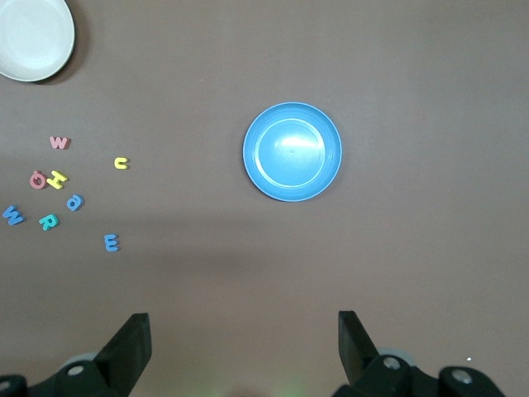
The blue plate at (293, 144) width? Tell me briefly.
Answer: Somewhere near 7.8 inches.
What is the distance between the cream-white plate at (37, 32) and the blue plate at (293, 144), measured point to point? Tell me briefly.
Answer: They're about 22.2 inches apart.
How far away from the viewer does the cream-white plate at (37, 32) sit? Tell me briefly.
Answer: About 25.3 inches.
